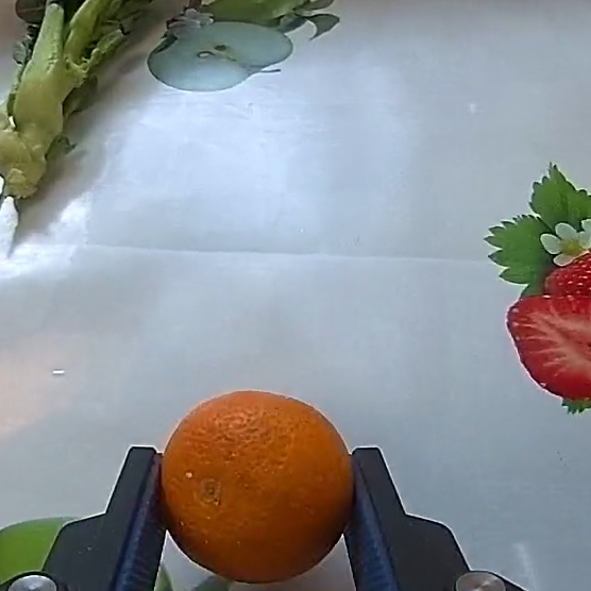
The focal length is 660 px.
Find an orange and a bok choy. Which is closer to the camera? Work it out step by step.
Orange: at (257, 487), depth ~ 10.3 cm
Bok choy: at (64, 67), depth ~ 22.7 cm
Compare the depths: 10.3 < 22.7
Answer: orange
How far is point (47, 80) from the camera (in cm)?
21.5
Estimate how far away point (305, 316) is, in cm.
17.0
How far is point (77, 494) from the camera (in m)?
0.145
